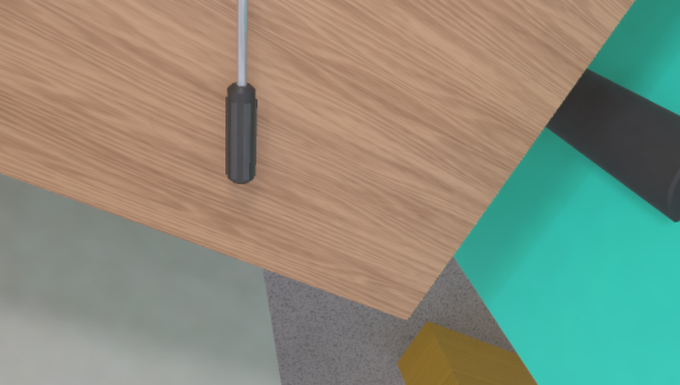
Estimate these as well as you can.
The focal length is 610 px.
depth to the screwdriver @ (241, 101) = 42.5 cm.
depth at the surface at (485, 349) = 166.0 cm.
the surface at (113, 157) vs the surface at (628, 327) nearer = The surface at (113, 157).
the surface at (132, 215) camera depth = 46.9 cm.
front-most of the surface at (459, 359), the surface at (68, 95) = The surface at (68, 95).
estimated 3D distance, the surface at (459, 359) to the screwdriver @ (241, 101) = 126.1 cm.
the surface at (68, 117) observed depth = 42.8 cm.
